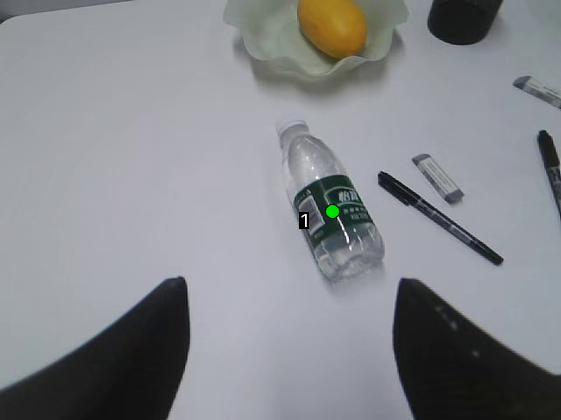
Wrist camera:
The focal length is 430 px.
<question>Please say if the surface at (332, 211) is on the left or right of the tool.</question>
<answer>right</answer>
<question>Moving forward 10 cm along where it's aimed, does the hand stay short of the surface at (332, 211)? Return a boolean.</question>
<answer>true</answer>
